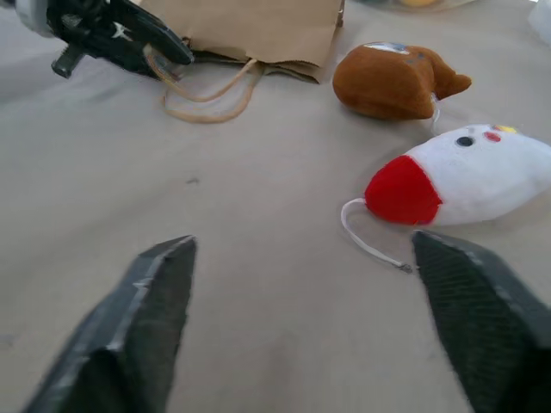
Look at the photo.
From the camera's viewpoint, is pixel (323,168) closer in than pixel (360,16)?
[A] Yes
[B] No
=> [A] Yes
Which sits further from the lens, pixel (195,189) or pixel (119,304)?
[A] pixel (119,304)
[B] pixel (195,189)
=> [B] pixel (195,189)
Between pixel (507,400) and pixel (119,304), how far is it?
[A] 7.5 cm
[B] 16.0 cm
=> [A] 7.5 cm
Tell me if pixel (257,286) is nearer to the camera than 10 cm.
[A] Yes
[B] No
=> [B] No
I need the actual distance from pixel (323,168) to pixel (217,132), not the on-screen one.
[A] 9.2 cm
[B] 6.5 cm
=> [A] 9.2 cm
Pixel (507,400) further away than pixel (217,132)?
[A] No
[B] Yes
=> [A] No
